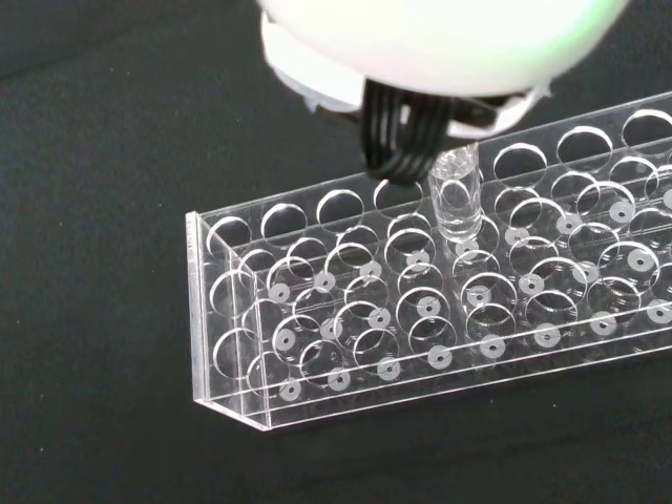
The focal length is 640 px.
Query: Could you check if the rack near <315, 348> is closer to the camera than 6.8 inches?
a) No
b) Yes
Result: a) No
Query: What's the distance to pixel <133, 453> from the camera position?
a) 17.9 inches
b) 38.8 inches
c) 26.3 inches
d) 12.1 inches
Result: d) 12.1 inches
Query: How far does the camera sit from pixel <69, 221>?
a) 26.1 inches
b) 46.7 inches
c) 83.5 inches
d) 14.6 inches
Result: d) 14.6 inches
Query: From this vantage point, how far off is pixel <18, 130>?
a) 9.2 inches
b) 16.0 inches
c) 27.9 inches
Result: b) 16.0 inches
Query: Say whether pixel <135, 63> is located less than 7 inches from the camera that shot this.
a) No
b) Yes
Result: a) No
Query: Given 20 inches, is pixel <60, 205> nearer the camera than that?
a) No
b) Yes
Result: b) Yes
